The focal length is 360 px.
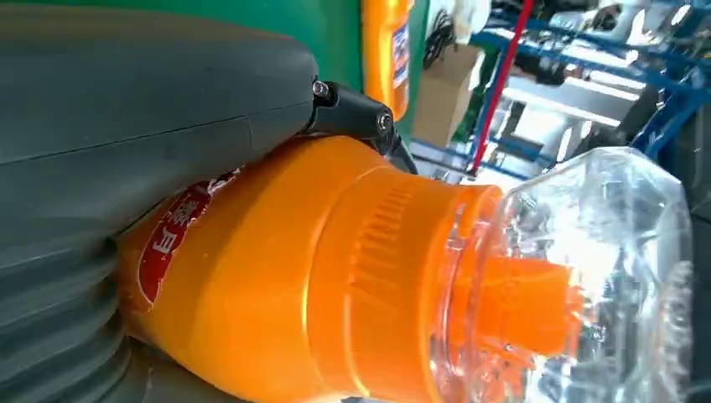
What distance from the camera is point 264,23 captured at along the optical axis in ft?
1.222
